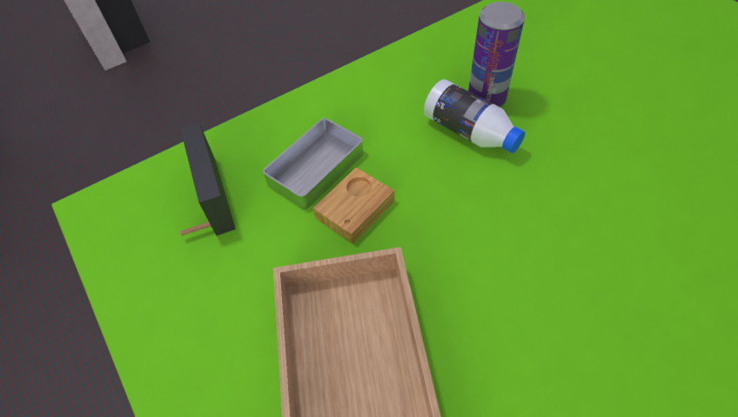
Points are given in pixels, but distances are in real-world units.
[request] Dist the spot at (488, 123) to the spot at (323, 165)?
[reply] 21cm
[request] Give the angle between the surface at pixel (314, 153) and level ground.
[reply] 0 deg
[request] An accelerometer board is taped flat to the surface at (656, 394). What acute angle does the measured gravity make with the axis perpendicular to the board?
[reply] 0 deg
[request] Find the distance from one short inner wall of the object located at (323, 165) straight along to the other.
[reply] 11cm
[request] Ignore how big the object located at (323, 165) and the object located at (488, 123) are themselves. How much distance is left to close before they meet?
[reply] 9cm
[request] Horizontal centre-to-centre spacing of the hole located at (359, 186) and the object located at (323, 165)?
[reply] 7cm
